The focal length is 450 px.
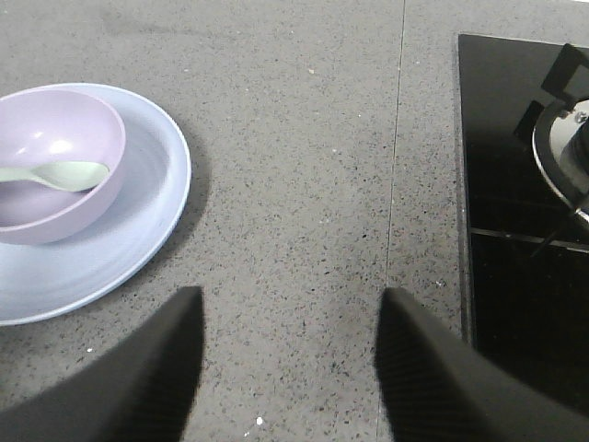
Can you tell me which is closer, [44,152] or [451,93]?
[44,152]

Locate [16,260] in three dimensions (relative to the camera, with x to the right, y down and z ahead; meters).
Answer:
(-0.199, 0.039, 0.329)

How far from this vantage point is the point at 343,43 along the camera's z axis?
497 mm

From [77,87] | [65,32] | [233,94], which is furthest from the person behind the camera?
[65,32]

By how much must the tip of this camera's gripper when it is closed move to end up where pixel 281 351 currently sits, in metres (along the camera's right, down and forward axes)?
(-0.009, 0.065, 0.179)

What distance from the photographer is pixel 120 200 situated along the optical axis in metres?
0.36

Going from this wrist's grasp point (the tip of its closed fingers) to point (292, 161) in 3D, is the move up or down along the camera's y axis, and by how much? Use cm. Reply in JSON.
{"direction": "up", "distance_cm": 6.9}

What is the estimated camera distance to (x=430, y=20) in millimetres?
524

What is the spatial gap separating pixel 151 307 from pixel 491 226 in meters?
0.26

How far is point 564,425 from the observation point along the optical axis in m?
0.06

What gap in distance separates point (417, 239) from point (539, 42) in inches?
12.05

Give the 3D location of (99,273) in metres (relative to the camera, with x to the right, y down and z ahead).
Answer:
(-0.136, 0.048, 0.321)

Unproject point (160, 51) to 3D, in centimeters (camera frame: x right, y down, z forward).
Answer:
(-14.4, -16.5, 49.1)

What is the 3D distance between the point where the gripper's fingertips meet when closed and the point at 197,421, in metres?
0.19

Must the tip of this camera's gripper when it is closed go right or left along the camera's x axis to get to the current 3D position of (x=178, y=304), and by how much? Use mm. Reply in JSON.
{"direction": "left", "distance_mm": 26}

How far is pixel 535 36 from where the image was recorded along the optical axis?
51.2cm

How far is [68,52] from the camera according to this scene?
1.613 ft

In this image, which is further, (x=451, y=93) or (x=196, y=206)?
(x=451, y=93)

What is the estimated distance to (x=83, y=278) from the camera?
1.053 ft

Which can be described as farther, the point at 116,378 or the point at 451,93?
the point at 451,93

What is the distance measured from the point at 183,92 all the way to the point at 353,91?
0.17 meters

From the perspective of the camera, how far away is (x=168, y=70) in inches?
18.53

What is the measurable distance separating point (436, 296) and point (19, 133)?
346 mm

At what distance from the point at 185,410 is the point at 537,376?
0.870 feet

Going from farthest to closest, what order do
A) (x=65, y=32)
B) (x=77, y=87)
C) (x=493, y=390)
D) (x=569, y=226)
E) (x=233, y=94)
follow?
(x=65, y=32), (x=233, y=94), (x=77, y=87), (x=569, y=226), (x=493, y=390)

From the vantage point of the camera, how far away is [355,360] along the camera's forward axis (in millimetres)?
296

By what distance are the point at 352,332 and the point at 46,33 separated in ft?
1.54
